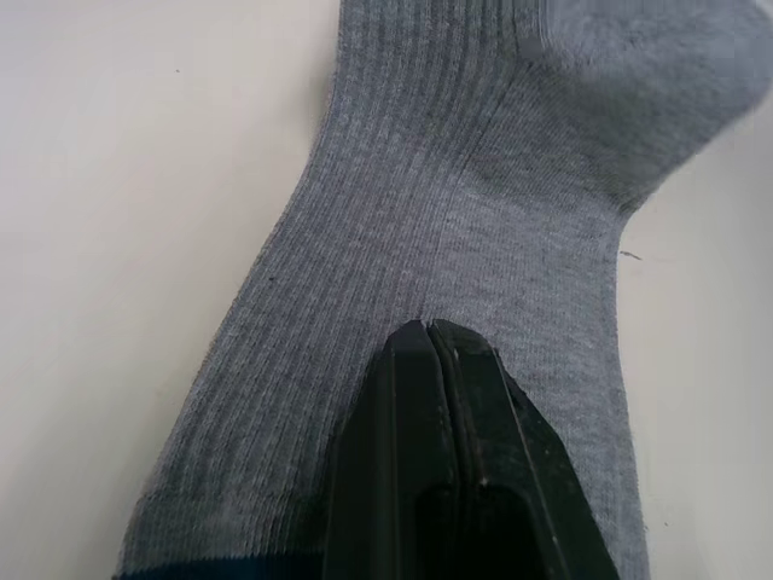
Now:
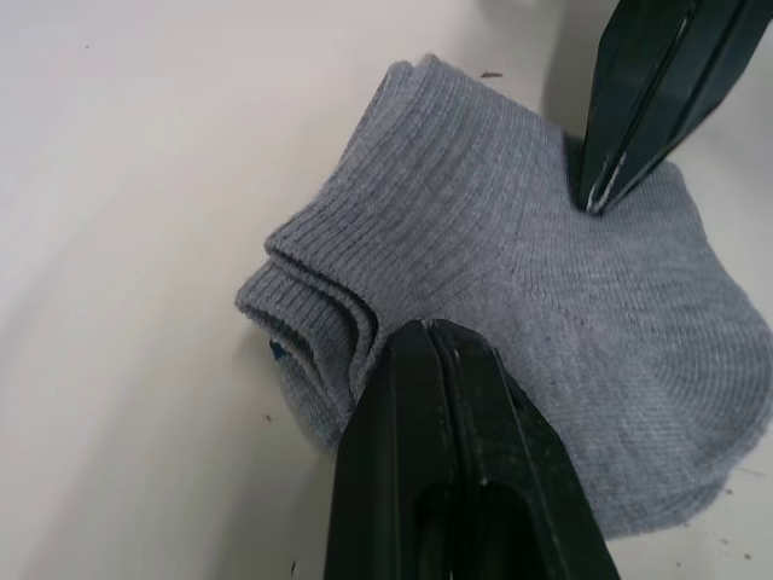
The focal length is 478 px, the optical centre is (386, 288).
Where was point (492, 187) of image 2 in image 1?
hidden
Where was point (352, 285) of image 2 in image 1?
moved
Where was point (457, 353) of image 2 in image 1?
on the gripper
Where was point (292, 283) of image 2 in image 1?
moved
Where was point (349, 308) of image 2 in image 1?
moved
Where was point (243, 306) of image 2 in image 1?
moved
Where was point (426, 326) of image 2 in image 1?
on the gripper
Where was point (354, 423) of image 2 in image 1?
on the gripper
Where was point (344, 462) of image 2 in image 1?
on the gripper
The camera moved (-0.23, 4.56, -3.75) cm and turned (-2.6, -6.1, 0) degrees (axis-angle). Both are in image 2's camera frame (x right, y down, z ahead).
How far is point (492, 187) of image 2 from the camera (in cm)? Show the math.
Same point in image 1: hidden, so can't triangulate
Estimated depth ~ 11.2 cm
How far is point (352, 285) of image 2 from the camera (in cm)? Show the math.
Same point in image 1: it moved, so can't triangulate
Estimated depth ~ 8.5 cm
